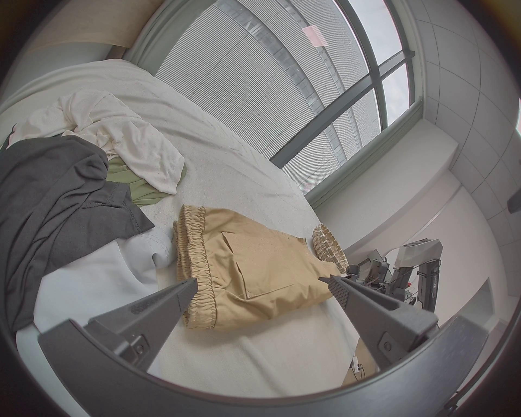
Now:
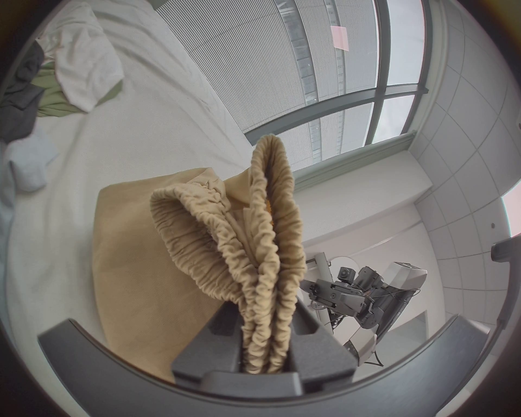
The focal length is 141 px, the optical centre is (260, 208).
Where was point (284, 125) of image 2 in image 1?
[303, 141]
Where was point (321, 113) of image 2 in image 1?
[332, 118]
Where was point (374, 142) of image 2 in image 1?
[389, 124]
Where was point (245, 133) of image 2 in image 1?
[271, 160]
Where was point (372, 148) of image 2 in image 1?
[389, 130]
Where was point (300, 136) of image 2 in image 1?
[320, 145]
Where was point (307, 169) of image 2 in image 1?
[337, 173]
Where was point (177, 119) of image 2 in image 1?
[229, 175]
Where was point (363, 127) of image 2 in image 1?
[373, 114]
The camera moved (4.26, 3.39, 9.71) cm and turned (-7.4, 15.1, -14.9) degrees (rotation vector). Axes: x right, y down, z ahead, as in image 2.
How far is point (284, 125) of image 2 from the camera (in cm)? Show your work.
In image 1: (303, 141)
Lens distortion: too large to triangulate
Depth by eye ≈ 120.8 cm
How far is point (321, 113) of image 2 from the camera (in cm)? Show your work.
In image 1: (332, 118)
Lens distortion: too large to triangulate
Depth by eye ≈ 112.2 cm
